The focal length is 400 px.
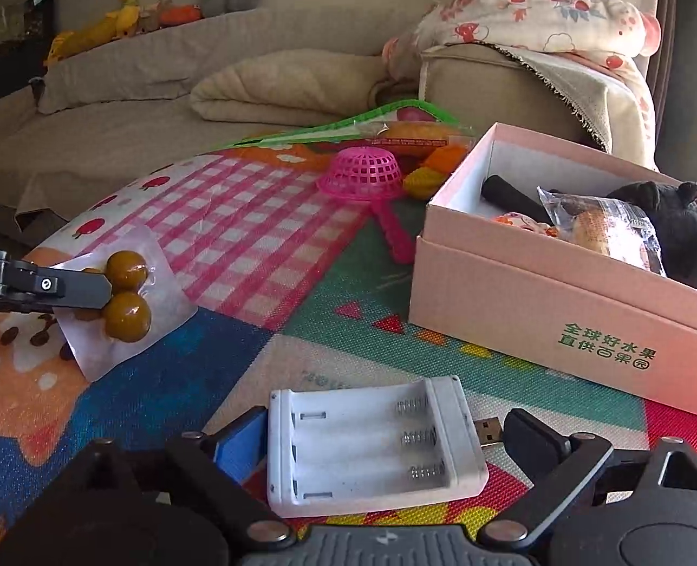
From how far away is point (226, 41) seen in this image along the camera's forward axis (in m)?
1.116

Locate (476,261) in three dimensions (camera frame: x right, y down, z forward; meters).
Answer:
(0.055, -0.010, 0.168)

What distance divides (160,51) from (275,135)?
1219 millimetres

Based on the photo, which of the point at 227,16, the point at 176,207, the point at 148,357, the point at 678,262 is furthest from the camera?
the point at 227,16

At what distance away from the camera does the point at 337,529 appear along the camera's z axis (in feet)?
0.179

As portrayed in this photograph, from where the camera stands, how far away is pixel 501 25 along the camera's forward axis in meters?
0.399

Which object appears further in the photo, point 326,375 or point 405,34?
point 405,34

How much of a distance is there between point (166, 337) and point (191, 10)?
1.586 m

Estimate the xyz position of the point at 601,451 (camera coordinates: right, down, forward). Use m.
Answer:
(0.057, 0.037, 0.072)

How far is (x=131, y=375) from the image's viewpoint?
17.9 cm

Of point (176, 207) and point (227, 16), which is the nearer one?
point (176, 207)

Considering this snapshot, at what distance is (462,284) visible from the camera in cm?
17.8

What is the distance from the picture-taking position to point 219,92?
75.1 cm

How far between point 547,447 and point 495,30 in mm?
488

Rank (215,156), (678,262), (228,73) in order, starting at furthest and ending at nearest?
(228,73), (215,156), (678,262)

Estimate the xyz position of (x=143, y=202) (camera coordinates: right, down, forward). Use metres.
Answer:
(-0.184, -0.074, 0.325)

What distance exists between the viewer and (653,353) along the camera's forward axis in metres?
0.144

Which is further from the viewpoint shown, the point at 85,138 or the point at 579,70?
the point at 85,138

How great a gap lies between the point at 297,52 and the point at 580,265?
2.854 feet

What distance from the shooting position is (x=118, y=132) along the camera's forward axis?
876 millimetres

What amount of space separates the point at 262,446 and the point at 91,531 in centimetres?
7.4

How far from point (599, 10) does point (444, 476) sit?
1.807ft

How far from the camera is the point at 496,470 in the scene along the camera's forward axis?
0.138 m
